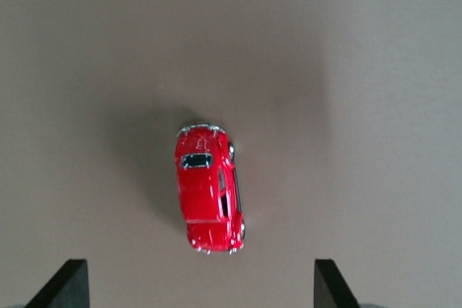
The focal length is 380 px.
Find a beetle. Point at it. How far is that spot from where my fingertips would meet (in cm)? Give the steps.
Where the fingertips would meet: pixel (202, 266), depth ≈ 16.4 cm
Beetle: pixel (208, 188), depth ≈ 27.9 cm
Forward = object depth − fingertip depth = 27.9 − 16.4 = 11.5 cm
Right of the fingertips ≈ -0.2 cm
Down from the fingertips ≈ -1.4 cm
Distance = √(forward² + right² + down²) = √(11.5² + (-0.2)² + (-1.4)²) = 11.6 cm
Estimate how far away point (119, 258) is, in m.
0.357
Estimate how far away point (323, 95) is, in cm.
27.9
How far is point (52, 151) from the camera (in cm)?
34.7
